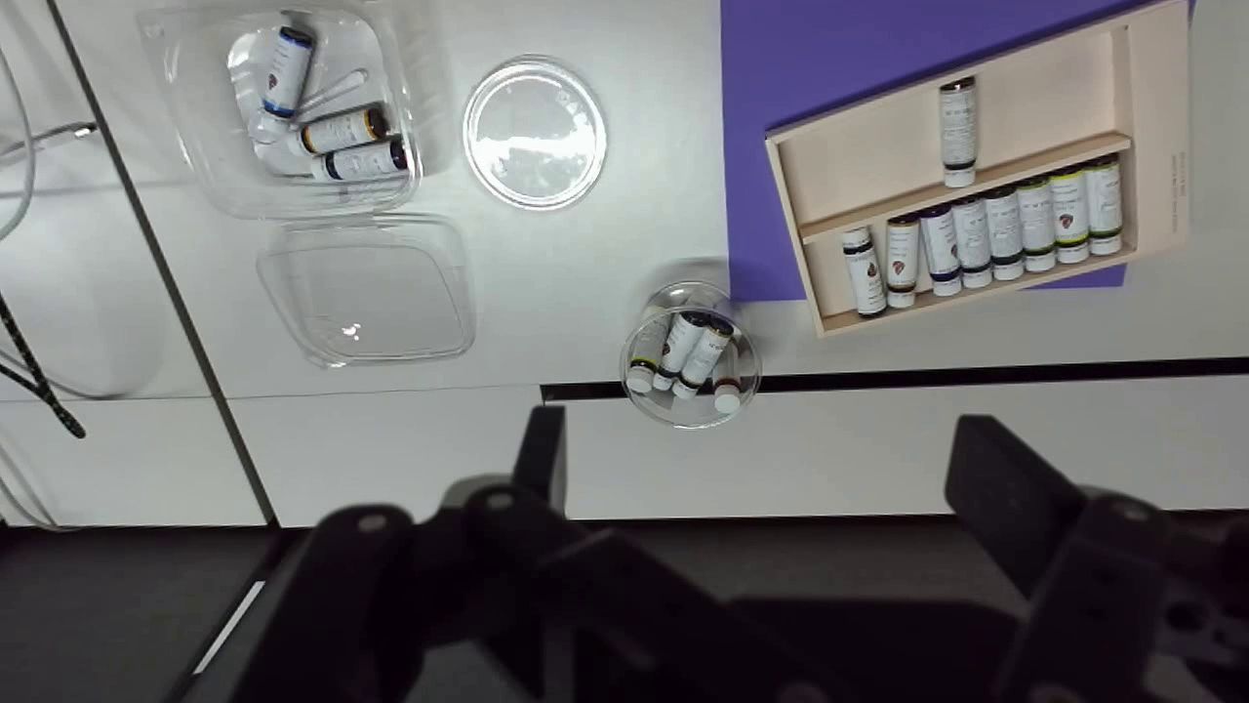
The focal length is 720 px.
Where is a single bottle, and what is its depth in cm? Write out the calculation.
Location: (958, 131)
Opposite edges: (958, 80), (958, 186)
Apparent size = 186 - 80 = 106 px
Actual size ~ 7.8 cm
Depth = focal length * actual size / apparent size = 720 * 7.8 / 106 = 53.0 cm
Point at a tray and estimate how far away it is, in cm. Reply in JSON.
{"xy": [1055, 103], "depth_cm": 53.6}
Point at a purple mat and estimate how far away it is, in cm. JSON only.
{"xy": [820, 59], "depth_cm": 53.9}
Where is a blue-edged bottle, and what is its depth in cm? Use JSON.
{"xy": [290, 71], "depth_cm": 56.4}
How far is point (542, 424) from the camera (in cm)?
14.7
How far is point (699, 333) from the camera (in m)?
0.607
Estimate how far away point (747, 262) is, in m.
0.622
